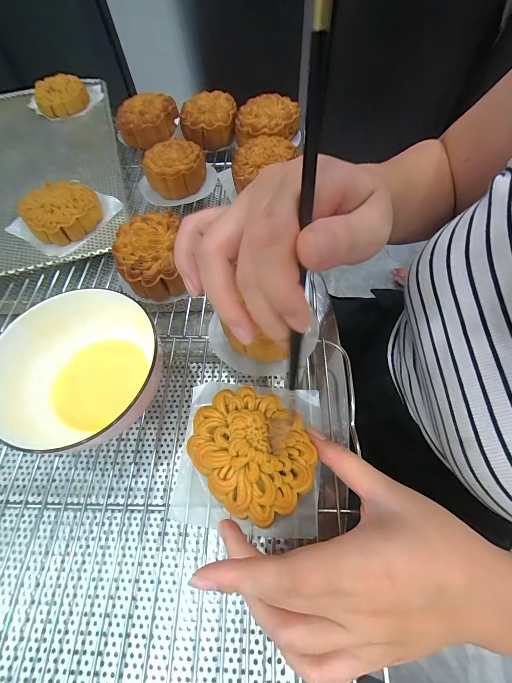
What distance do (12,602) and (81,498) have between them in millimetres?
72

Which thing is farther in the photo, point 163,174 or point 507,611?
point 163,174

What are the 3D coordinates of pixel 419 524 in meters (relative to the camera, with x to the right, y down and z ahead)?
(0.091, 0.102, 0.167)

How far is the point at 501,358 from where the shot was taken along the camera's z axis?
18.8 centimetres

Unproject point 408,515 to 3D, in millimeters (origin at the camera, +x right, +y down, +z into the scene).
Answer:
(87, 99, 170)

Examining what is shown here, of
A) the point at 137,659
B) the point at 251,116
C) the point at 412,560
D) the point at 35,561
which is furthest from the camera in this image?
the point at 251,116

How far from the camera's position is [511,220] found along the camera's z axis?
19.0cm

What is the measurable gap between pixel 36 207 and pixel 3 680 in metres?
0.394

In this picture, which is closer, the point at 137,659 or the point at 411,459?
the point at 137,659

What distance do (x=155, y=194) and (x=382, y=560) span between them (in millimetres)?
397

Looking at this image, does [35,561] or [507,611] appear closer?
[507,611]

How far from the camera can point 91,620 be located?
0.204 meters

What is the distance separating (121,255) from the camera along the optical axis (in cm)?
27.9

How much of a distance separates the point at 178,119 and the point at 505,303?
0.440 m

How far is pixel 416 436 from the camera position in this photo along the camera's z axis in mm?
346

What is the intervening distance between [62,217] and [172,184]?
0.404ft

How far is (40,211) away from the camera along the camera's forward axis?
1.058 ft

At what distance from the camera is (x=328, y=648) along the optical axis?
148mm

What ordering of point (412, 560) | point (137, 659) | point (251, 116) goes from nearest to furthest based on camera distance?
point (412, 560) < point (137, 659) < point (251, 116)

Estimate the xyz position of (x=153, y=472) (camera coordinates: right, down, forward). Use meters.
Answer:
(-0.084, 0.107, 0.244)

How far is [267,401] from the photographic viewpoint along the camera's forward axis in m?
0.210

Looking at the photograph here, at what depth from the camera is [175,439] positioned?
0.255m
